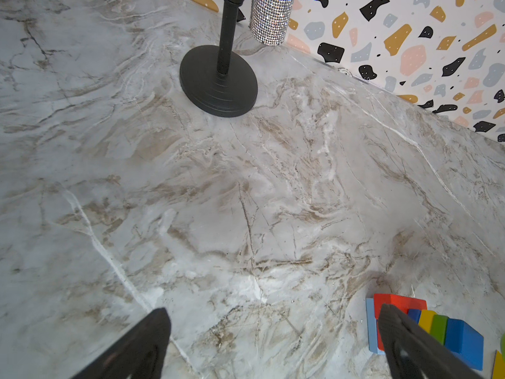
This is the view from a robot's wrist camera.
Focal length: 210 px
(1) up or down, end-effector frame, gripper line to the black round stand at (x=219, y=86), how far
Solution: Up by 86 millimetres.
(2) Tell me the sideways offset of the blue block at (x=463, y=342) relative to the end effector.
Solution: Right by 181 millimetres.
(3) In 3D, how far are the fingertips from the glittery silver microphone at (x=264, y=25)?
Solution: Approximately 249 millimetres.
